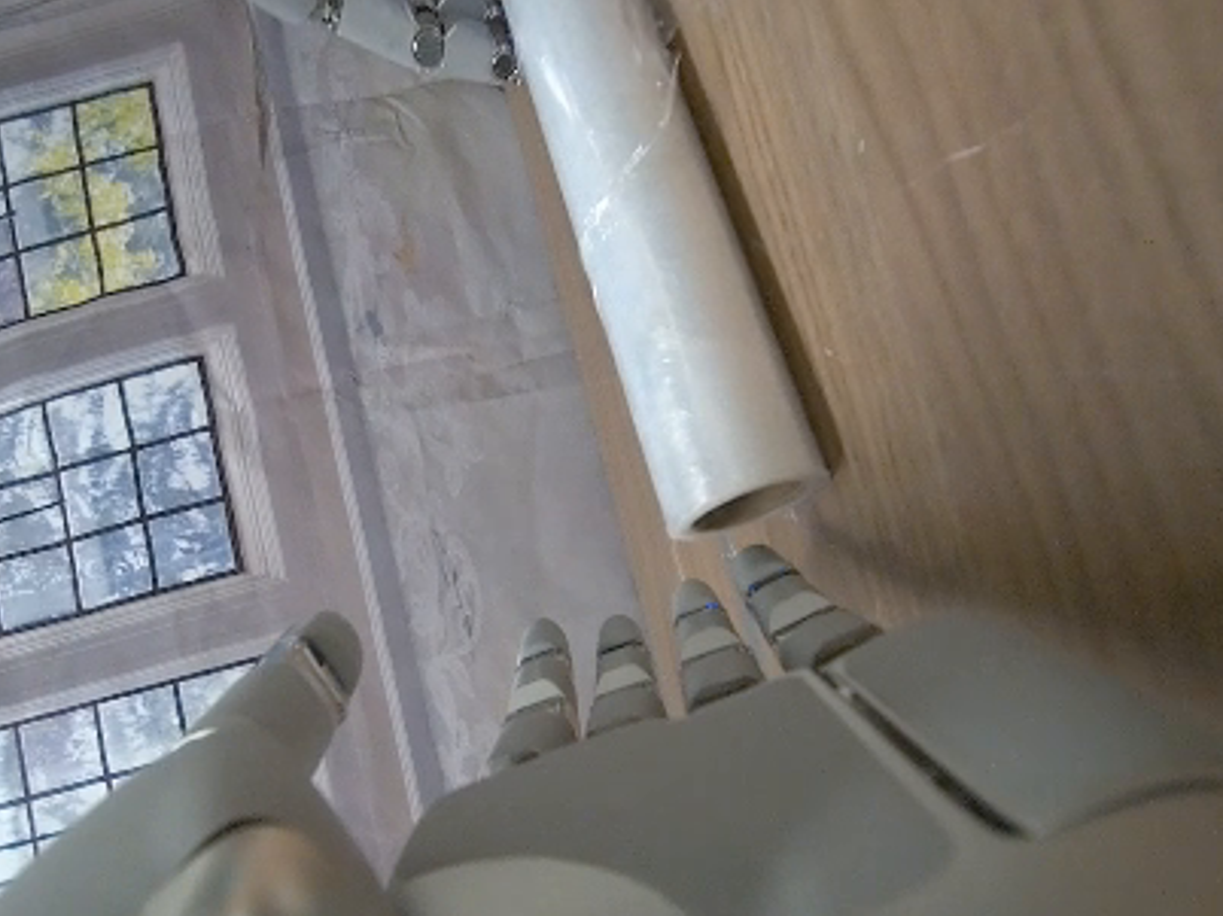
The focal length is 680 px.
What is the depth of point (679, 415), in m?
0.182
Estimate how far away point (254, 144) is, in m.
0.564
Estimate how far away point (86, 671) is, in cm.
53.0
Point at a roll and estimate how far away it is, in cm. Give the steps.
Pixel: (734, 461)
Edge pixels: (589, 273), (727, 226)
Size in the image = sqrt((727 - 589)^2 + (273 - 226)^2) = 146 px
Actual size ≈ 4.0 cm
Distance = focal length * actual size / size in the image = 680 * 4.0 / 146 = 18.6 cm
